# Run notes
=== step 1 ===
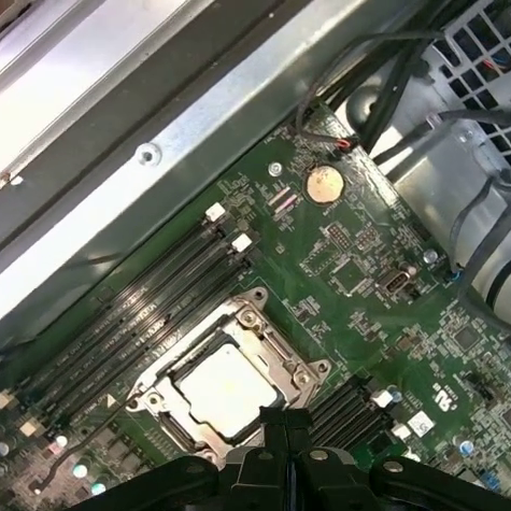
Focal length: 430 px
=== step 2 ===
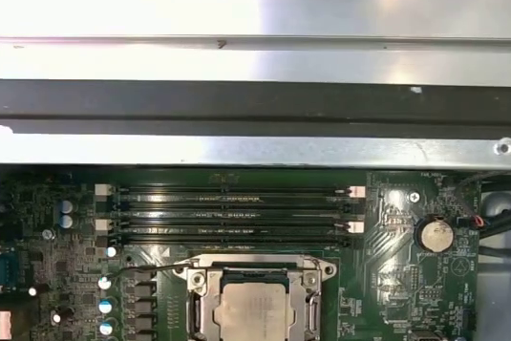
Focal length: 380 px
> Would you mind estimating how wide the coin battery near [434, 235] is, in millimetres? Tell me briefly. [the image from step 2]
Measured across, the coin battery near [434, 235] comes to 24 mm.
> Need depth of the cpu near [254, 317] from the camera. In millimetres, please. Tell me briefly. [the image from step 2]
The distance from the camera to the cpu near [254, 317] is 236 mm.
